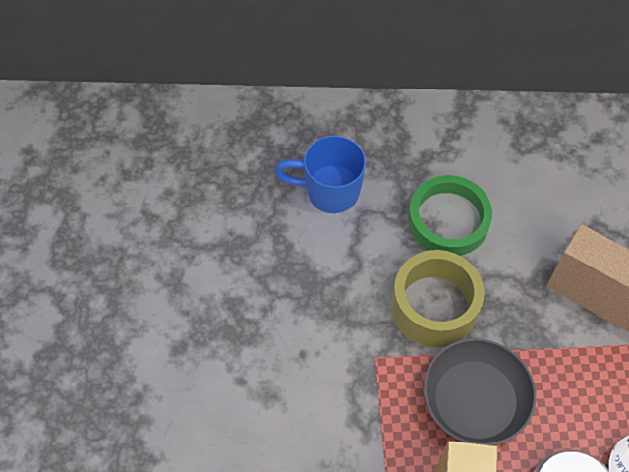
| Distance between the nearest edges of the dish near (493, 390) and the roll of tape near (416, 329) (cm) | 1 cm |
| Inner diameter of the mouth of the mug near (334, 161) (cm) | 7 cm |
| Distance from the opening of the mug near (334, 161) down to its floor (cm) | 6 cm |
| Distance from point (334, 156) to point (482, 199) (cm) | 18 cm |
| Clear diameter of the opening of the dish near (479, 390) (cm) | 11 cm |
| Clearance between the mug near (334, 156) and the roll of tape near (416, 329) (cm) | 11 cm |
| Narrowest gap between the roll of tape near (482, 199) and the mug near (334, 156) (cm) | 6 cm |
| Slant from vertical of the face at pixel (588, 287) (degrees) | 0 degrees |
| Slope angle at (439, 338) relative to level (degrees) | 90 degrees |
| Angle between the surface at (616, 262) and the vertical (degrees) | 90 degrees |
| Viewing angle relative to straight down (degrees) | 28 degrees |
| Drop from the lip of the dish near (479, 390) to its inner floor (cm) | 3 cm |
